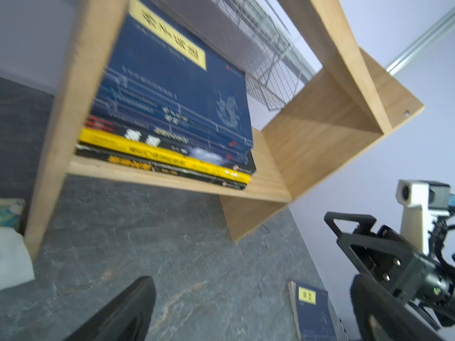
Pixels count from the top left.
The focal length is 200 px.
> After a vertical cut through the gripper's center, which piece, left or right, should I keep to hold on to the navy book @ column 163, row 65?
Left
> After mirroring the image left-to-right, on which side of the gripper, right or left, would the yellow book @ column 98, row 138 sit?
Right
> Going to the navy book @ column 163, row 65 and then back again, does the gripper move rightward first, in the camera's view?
No
